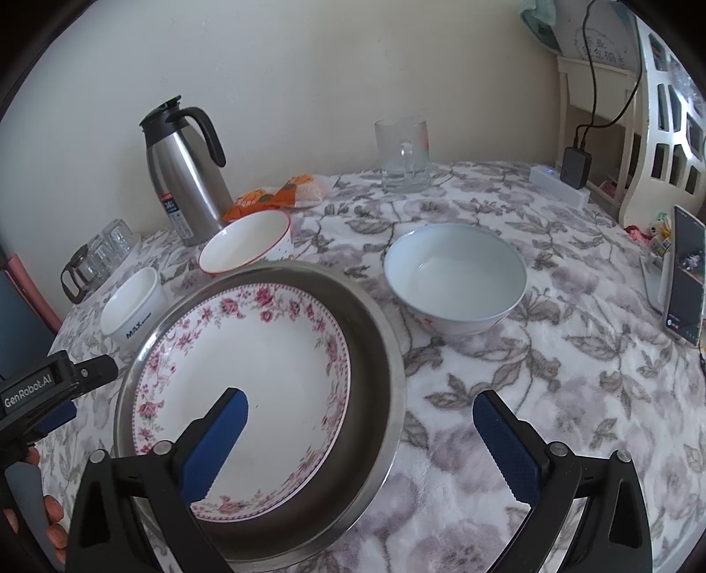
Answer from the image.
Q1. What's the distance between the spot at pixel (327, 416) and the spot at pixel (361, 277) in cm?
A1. 16.1

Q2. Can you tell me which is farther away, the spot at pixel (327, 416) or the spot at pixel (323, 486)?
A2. spot at pixel (327, 416)

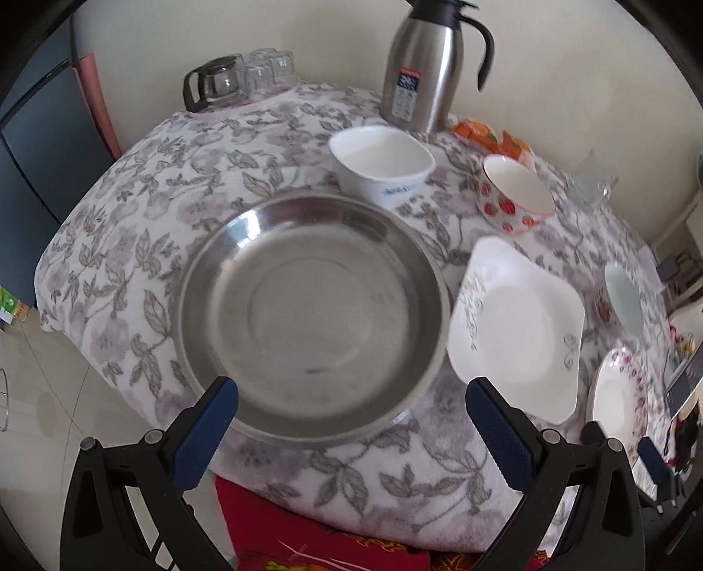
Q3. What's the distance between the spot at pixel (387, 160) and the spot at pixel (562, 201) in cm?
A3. 34.3

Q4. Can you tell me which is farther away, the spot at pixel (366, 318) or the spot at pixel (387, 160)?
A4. spot at pixel (387, 160)

